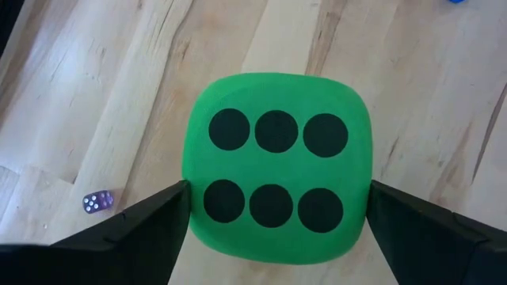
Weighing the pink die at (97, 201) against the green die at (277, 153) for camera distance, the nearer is the green die.
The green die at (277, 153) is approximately 0.08 m in width.
